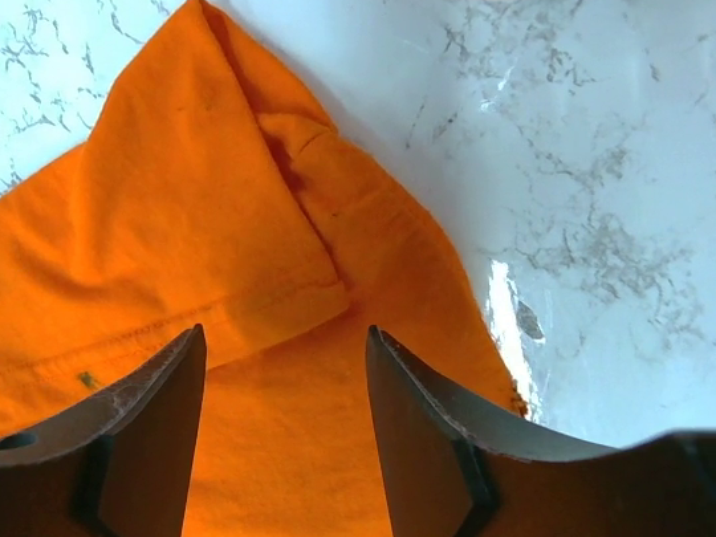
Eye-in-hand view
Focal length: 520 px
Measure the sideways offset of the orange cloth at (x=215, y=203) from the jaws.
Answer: Estimate: 0.8 in left.
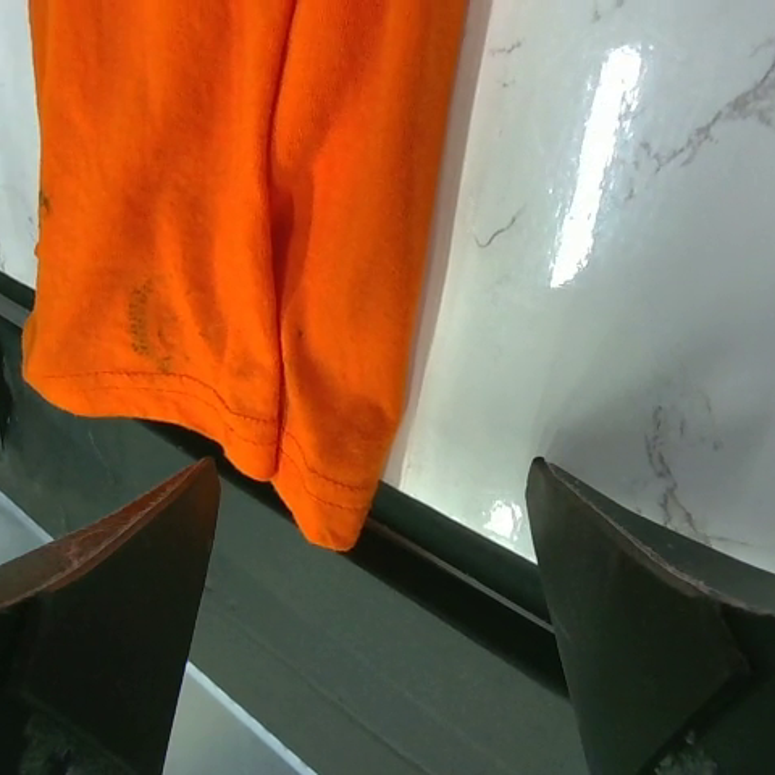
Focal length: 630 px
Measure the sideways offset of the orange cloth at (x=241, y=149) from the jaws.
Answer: Estimate: 1.3 in left.
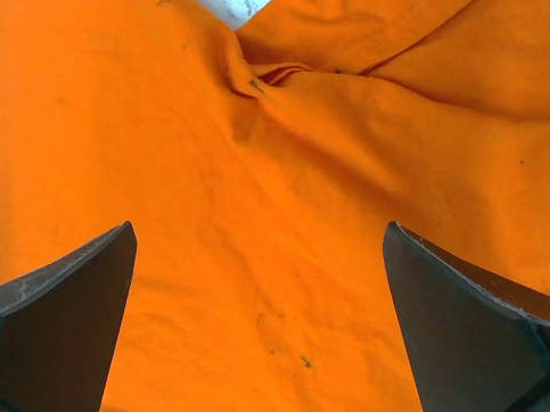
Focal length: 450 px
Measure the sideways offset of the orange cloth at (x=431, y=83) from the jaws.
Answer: Estimate: 4.0 in right.
